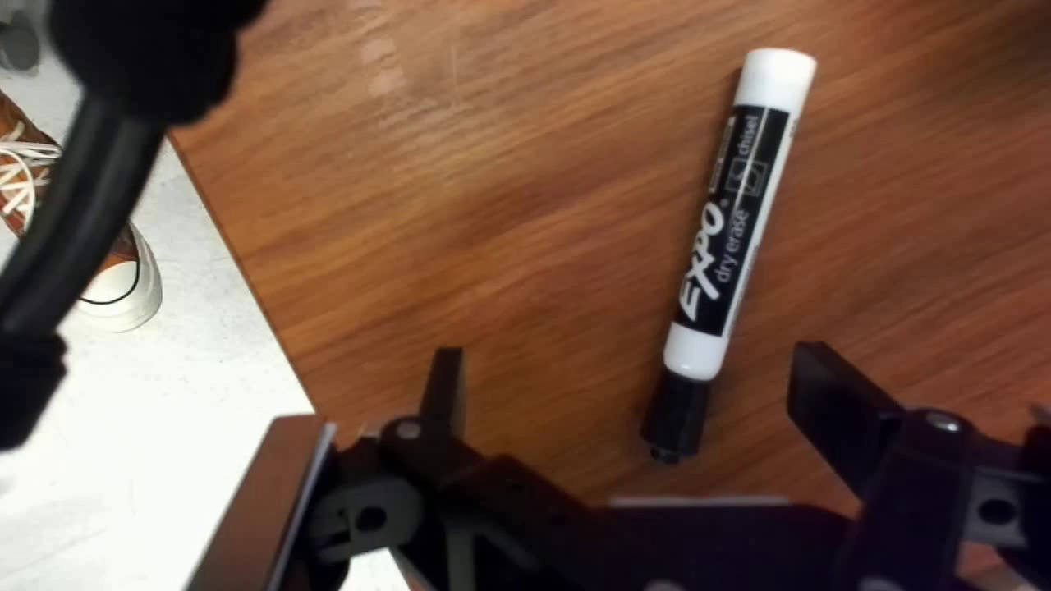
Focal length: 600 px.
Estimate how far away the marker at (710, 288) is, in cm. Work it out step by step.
Actual span ≈ 12.6 cm
Endpoints: (658, 459), (784, 49)
Apparent span = √((784 − 658)² + (459 − 49)²) = 429 px
Depth = focal length × actual span ÷ apparent span = 600 × 12.6 ÷ 429 = 17.6 cm
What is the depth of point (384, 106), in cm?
18.7
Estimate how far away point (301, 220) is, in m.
0.194
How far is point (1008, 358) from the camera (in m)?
0.190
